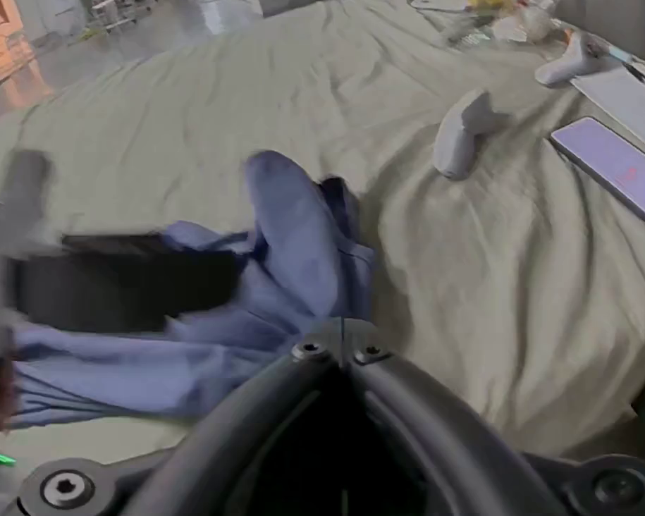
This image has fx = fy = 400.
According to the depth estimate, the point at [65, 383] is 11.5in from the camera.
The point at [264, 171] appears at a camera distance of 13.9in.
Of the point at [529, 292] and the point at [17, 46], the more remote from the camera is the point at [17, 46].
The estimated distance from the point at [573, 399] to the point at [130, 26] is 230.4in.
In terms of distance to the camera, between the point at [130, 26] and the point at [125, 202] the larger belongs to the point at [130, 26].
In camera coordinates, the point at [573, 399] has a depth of 10.1in.
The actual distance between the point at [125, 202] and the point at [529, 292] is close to 19.3in.
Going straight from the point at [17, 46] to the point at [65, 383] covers 297.4in.
